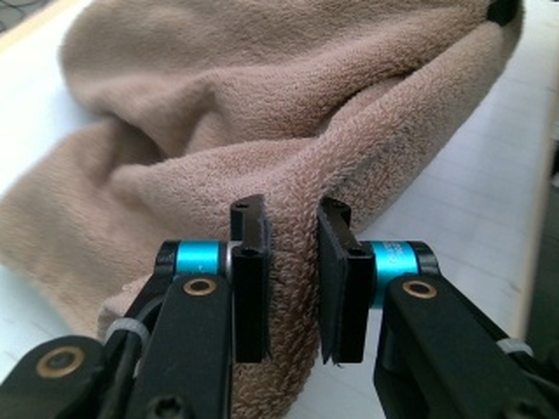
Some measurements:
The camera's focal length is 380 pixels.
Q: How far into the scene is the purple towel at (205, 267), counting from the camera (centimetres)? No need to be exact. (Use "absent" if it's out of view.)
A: absent
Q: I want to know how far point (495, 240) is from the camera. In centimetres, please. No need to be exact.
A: 25 centimeters
